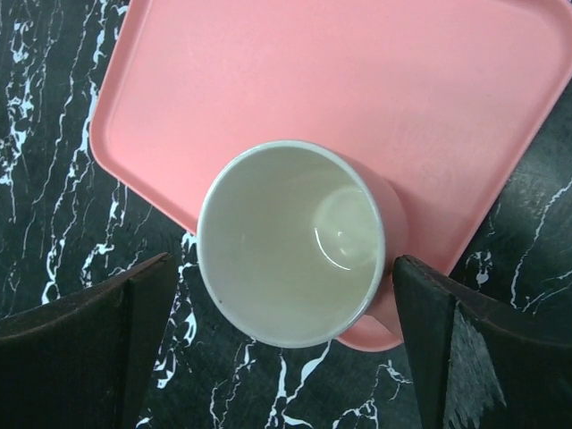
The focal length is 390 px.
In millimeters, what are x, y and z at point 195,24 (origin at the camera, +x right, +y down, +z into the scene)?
(-69, -144, 298)

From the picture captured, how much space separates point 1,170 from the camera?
16.79 inches

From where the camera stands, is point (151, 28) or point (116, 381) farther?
point (151, 28)

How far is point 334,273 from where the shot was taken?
0.708 feet

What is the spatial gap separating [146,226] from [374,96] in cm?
21.3

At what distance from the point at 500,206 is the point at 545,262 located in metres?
0.037

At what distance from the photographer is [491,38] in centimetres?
20.4

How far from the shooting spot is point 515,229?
0.204 m

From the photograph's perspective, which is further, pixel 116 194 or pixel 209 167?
pixel 116 194

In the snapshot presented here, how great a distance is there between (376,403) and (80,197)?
0.310 metres

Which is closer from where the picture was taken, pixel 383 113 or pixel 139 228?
pixel 383 113

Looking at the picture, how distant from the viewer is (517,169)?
0.203m

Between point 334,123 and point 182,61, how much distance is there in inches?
5.47

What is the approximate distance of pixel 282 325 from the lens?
16.7 centimetres

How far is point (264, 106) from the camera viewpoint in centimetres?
27.1

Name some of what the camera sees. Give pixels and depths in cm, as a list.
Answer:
- pink tray [460, 89]: 21.2 cm

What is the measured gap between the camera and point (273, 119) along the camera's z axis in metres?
0.268

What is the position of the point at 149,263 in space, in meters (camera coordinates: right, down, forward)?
(-0.047, 0.017, 0.135)
